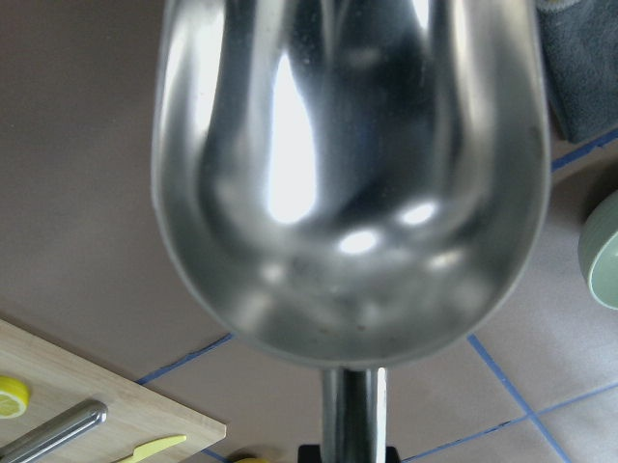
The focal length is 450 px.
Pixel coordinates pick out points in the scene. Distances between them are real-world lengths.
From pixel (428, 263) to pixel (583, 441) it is 749 mm.
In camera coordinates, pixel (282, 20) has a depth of 153 mm.
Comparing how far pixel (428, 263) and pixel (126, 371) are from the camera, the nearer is pixel (428, 263).
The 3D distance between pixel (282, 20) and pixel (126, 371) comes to 457 mm.
